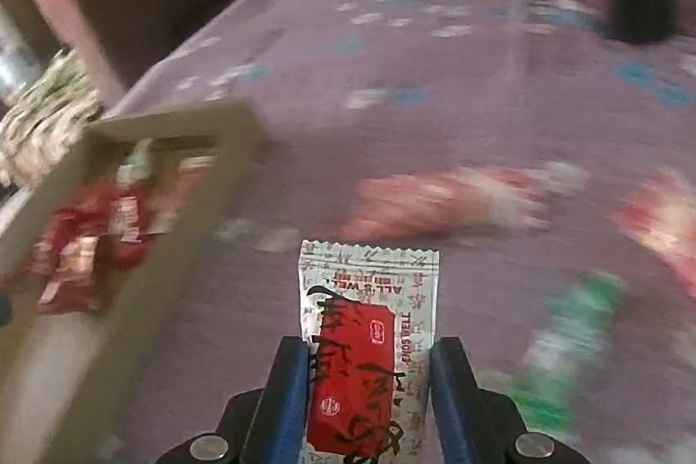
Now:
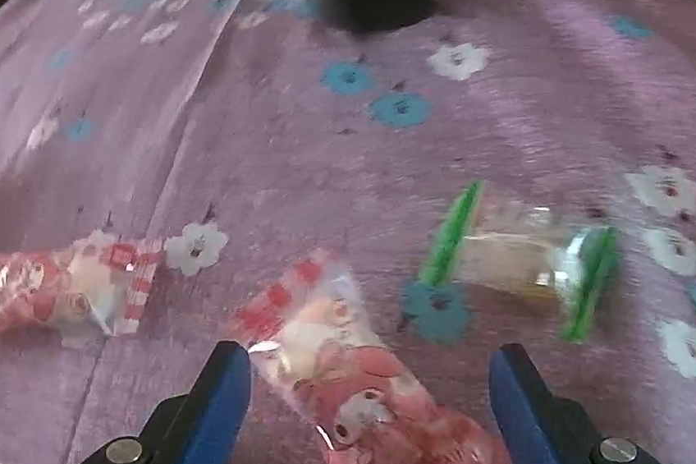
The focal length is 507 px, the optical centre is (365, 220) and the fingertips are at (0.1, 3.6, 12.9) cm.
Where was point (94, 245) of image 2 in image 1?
[484, 171]
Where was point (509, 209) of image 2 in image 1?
out of view
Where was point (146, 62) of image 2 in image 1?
[453, 52]
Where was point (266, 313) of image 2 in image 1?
[641, 205]
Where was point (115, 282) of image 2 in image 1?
[513, 195]
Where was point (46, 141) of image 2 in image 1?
[376, 104]
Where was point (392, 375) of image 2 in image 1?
out of view
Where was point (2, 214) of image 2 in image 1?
[341, 158]
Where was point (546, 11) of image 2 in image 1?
out of view
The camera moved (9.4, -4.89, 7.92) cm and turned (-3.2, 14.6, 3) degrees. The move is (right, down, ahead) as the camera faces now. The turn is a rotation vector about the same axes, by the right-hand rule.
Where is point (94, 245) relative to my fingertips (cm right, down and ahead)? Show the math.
Match in image 1: (484, 171)
Lens distortion: too large to triangulate
Depth by eye ~ 16.8 cm
Right of the camera ~ -10.0 cm
Down from the camera ~ 0.9 cm
Offset = (right, down, depth) - fingertips = (-10.0, 0.9, 16.8) - (0.1, 3.6, 12.9) = (-10.1, -2.7, 3.9) cm
Is that point where the fingertips would close? no
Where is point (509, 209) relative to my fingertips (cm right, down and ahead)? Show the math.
Match in image 1: out of view, so can't triangulate
Depth by eye ~ 14.4 cm
Right of the camera = (x - centre x) * depth / focal length = (509 - 365) * 14.4 / 507 = 4.1 cm
Down from the camera = (y - centre y) * depth / focal length = (209 - 220) * 14.4 / 507 = -0.3 cm
Offset = (right, down, depth) - fingertips = (4.1, -0.3, 14.4) - (0.1, 3.6, 12.9) = (4.0, -3.9, 1.5) cm
Is that point where the fingertips would close? no
